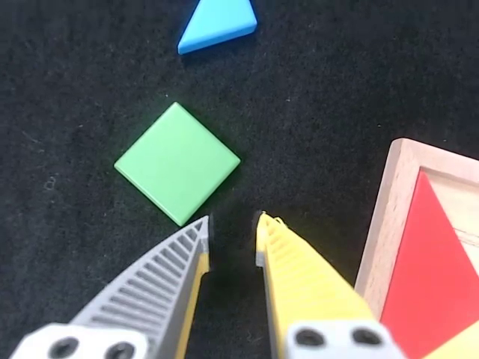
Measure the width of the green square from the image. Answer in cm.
3.4
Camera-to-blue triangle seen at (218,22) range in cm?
13.8
